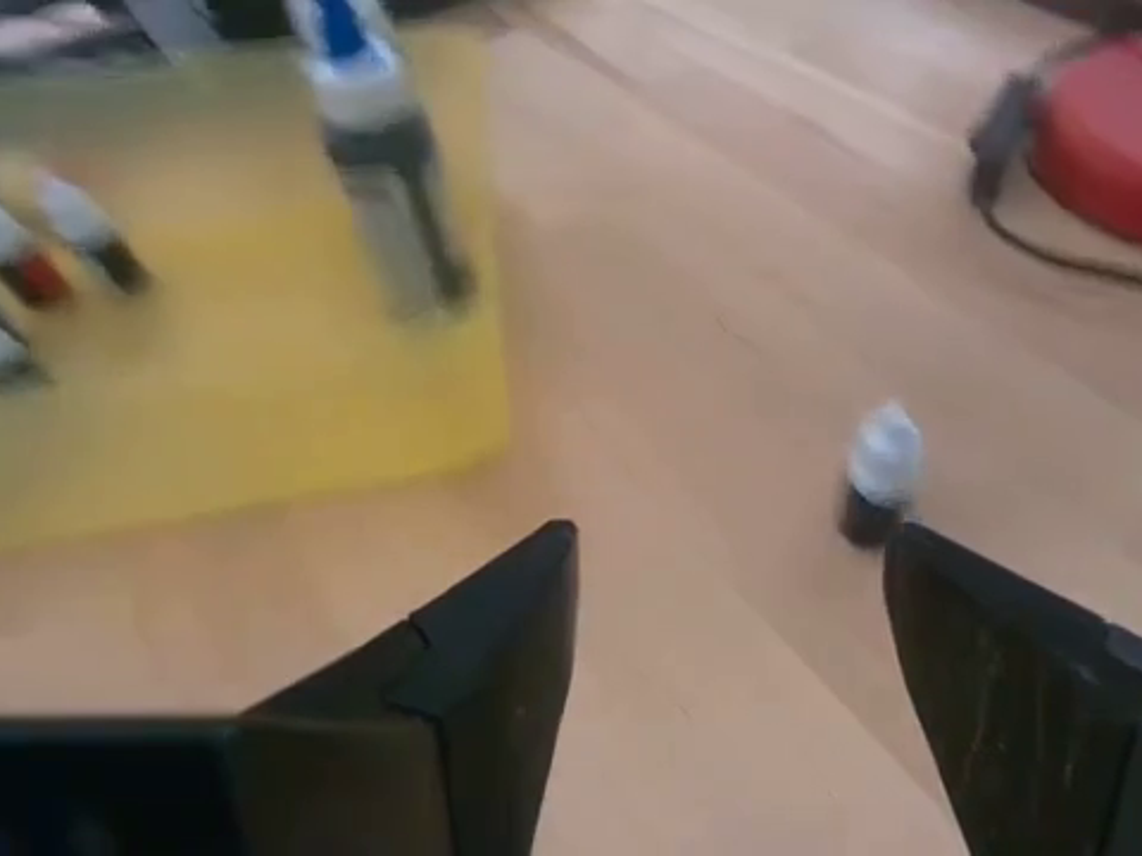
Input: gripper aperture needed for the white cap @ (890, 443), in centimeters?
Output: 1.8
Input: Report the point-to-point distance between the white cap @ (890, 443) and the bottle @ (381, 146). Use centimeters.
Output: 17.0
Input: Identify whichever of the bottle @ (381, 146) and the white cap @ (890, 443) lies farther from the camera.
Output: bottle
